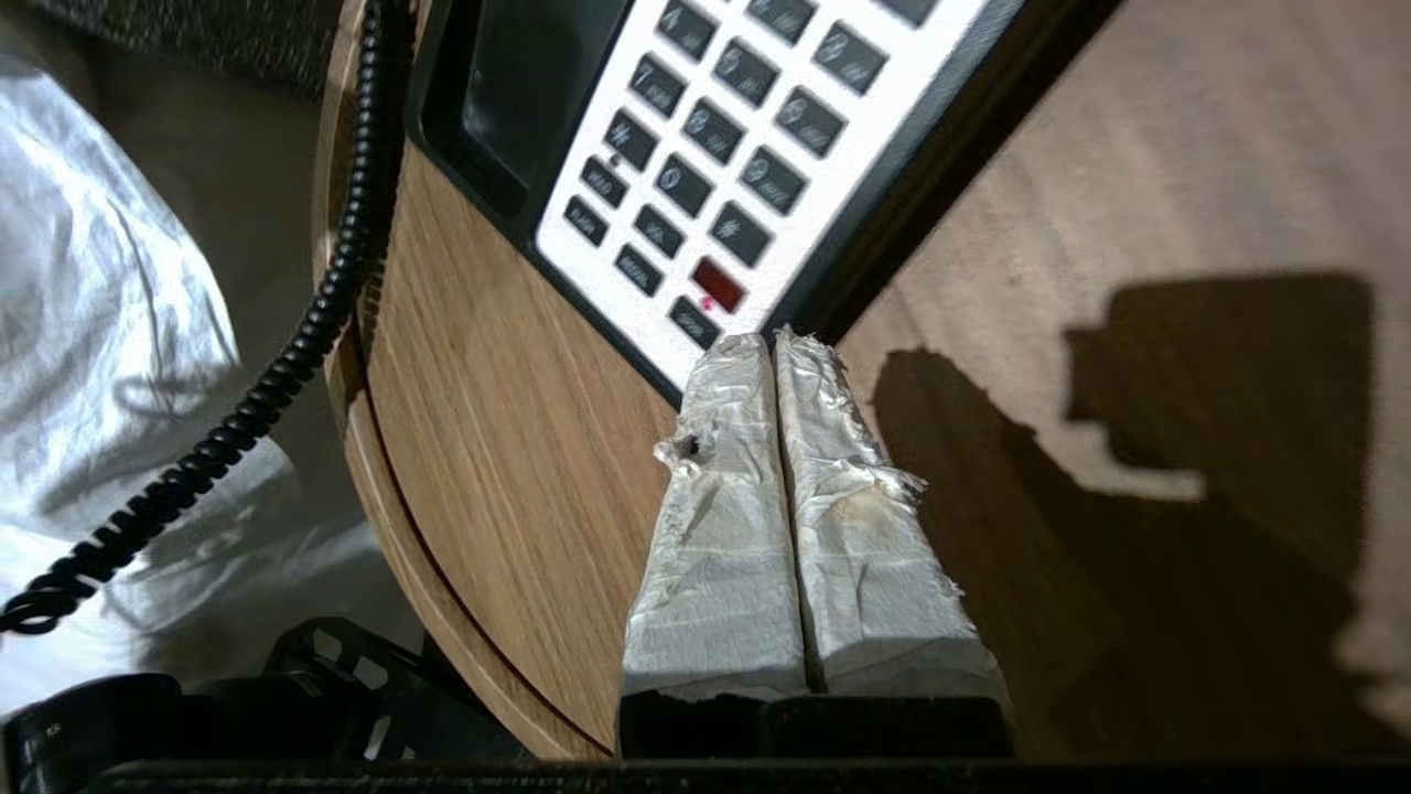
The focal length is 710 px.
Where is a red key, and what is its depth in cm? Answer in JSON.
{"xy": [708, 277], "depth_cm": 17.8}
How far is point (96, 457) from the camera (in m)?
0.404
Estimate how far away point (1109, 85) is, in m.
0.160
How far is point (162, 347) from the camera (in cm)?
40.1
